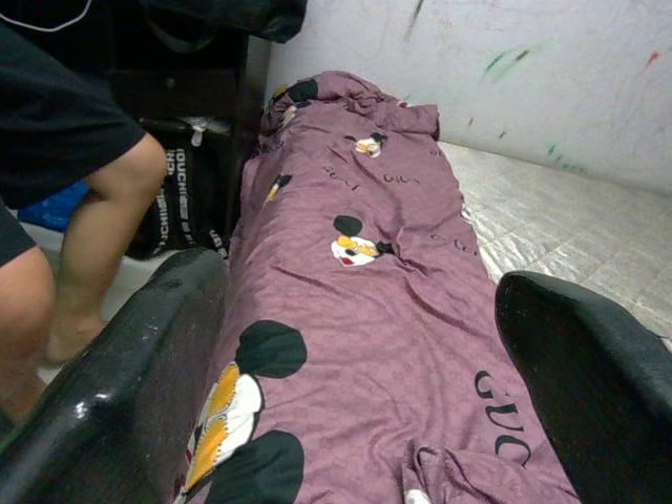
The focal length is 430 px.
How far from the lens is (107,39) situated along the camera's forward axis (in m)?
0.913

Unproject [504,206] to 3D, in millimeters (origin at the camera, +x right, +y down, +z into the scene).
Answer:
(429, -113, 1101)

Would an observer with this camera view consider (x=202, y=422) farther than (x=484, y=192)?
No

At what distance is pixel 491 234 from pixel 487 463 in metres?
0.609

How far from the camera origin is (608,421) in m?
0.064

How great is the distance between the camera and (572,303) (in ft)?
0.244

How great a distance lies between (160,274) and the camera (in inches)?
3.22

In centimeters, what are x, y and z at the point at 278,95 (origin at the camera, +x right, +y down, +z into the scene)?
(-18.1, -47.0, 129.2)

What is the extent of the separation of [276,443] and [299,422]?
35 millimetres

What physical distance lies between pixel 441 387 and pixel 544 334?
492 millimetres

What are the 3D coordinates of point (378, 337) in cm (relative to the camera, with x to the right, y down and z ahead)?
(5.5, 12.1, 59.1)

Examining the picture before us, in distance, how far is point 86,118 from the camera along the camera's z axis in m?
0.683

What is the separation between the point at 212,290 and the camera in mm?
90

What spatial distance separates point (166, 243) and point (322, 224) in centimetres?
58.8

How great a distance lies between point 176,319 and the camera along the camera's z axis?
69 millimetres

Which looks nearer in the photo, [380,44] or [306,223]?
[306,223]

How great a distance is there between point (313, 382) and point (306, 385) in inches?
0.40

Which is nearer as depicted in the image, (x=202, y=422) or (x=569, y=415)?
(x=569, y=415)

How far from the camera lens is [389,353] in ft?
1.873

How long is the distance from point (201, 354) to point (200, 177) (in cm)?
113.4

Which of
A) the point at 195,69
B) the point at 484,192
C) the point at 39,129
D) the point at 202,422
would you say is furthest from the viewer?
the point at 484,192

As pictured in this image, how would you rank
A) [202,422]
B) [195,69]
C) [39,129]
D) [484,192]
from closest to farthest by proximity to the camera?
[202,422]
[39,129]
[195,69]
[484,192]

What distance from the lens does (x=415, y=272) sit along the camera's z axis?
0.722m
